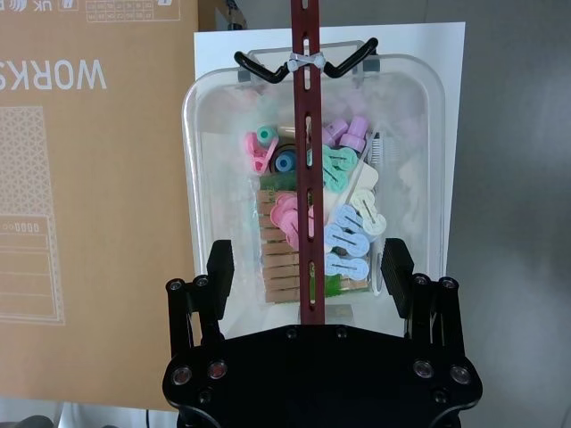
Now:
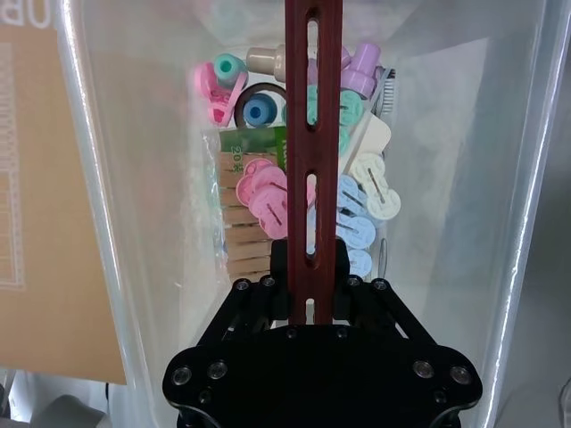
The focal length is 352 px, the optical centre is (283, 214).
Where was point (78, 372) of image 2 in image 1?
[118, 400]
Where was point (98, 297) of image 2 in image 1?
[131, 325]
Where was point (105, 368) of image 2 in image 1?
[143, 394]
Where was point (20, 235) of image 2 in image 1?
[58, 273]
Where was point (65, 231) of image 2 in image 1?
[97, 265]
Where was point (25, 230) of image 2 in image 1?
[62, 268]
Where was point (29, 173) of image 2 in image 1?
[63, 215]
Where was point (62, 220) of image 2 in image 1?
[94, 255]
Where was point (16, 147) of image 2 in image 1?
[50, 194]
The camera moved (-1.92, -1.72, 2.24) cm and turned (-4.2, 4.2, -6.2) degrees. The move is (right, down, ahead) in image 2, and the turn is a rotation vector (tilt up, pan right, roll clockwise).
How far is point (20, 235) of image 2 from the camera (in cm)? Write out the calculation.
Same point in image 1: (58, 273)
Lens distortion: small
Without the rotation = (58, 273) rotated by (4.2, -4.2, 6.2) degrees = (18, 222)
Disparity in y = 222 - 235 = -13 px
Pixels from centre = 222 - 214 = 8 px
Depth = (focal length * move down - pixels from centre * move ahead) / disparity = (352 * (-1.72) - 8 * 2.24) / (-13) = (-605.44 - 17.92) / (-13) = -623.36 / (-13) = 48.0 cm
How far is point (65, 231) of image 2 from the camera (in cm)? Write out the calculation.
Same point in image 1: (97, 265)
Lens distortion: small
Without the rotation = (97, 265) rotated by (4.2, -4.2, 6.2) degrees = (61, 218)
Disparity in y = 218 - 231 = -13 px
Pixels from centre = 218 - 214 = 4 px
Depth = (focal length * move down - pixels from centre * move ahead) / disparity = (352 * (-1.72) - 4 * 2.24) / (-13) = (-605.44 - 8.96) / (-13) = -614.4 / (-13) = 47.3 cm
